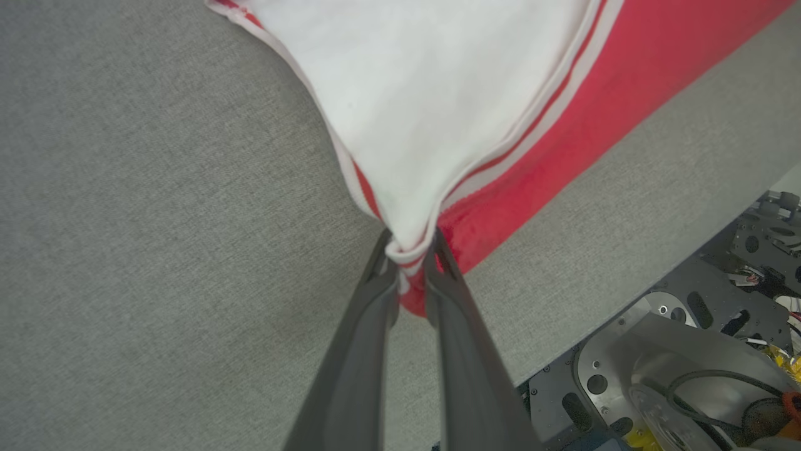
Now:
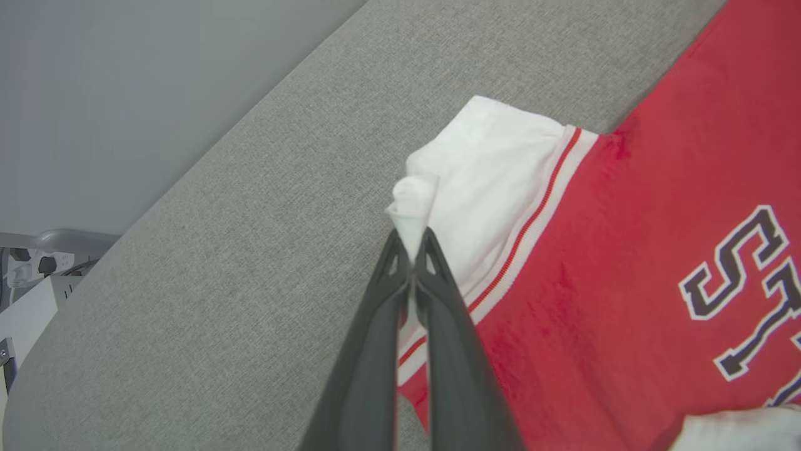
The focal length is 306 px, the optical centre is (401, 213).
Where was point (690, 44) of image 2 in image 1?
out of view
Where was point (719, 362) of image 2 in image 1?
out of view
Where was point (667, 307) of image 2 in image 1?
out of view
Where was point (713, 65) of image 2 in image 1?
out of view
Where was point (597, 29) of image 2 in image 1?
out of view
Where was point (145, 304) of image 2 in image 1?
out of view
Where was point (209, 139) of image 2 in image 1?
out of view
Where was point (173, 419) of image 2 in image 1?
out of view
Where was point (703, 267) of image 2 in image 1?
out of view
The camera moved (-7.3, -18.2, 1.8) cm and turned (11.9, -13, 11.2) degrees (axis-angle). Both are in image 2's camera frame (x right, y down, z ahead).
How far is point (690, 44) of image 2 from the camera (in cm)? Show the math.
Same point in image 1: out of view, so can't triangulate
Depth ≈ 17.8 cm
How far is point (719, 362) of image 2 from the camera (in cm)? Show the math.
Same point in image 1: out of view, so can't triangulate
Depth ≈ 14.2 cm
